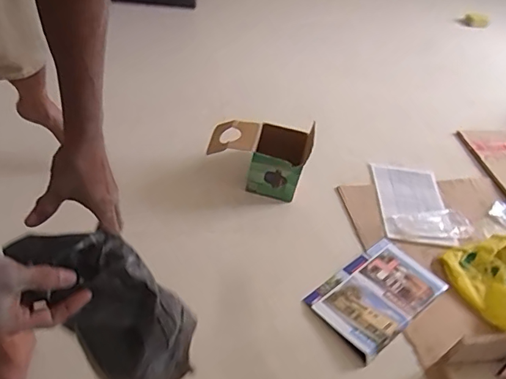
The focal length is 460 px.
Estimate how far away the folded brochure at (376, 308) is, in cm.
112.0
